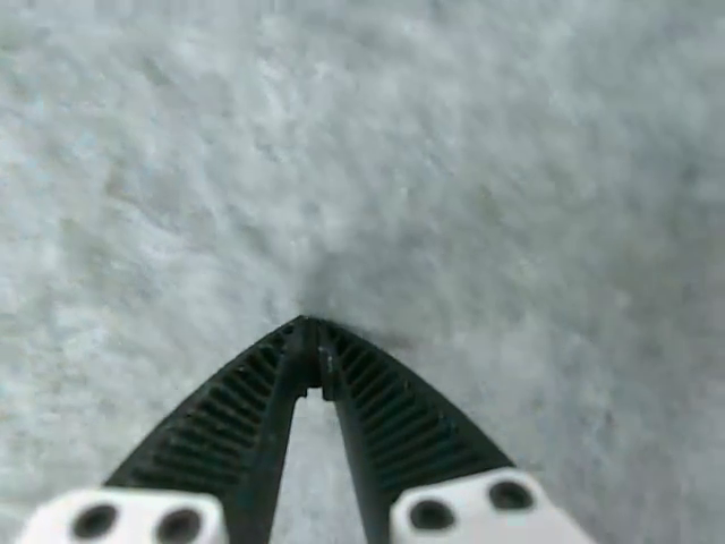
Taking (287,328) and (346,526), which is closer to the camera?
(287,328)

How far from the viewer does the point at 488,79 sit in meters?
0.097

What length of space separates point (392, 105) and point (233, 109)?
1.23 inches

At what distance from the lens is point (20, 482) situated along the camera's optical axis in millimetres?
149

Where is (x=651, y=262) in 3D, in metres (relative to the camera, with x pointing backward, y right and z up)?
(-0.111, 0.063, 0.001)

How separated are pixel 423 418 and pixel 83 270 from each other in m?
0.084

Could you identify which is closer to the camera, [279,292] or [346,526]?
[279,292]

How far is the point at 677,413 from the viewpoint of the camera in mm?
127

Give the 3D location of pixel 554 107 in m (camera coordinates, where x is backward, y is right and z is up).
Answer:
(-0.098, 0.038, 0.030)

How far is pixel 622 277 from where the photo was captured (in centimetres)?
11.3

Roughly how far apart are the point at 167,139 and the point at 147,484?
0.214ft

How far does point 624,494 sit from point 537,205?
8.9 cm

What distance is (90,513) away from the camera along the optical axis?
2.93 inches

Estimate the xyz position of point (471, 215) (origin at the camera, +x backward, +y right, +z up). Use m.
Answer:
(-0.109, 0.025, 0.010)

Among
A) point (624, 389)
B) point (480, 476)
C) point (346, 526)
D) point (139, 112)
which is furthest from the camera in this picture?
point (346, 526)

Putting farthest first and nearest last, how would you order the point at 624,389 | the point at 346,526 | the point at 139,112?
the point at 346,526
the point at 624,389
the point at 139,112

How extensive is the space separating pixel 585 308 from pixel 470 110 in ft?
0.172

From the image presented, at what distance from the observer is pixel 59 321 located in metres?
0.126

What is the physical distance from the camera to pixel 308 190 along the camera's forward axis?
10.9cm

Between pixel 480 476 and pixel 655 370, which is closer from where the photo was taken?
pixel 480 476

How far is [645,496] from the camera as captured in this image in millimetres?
140

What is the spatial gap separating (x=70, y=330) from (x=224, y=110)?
0.069m

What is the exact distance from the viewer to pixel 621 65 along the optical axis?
0.094 meters
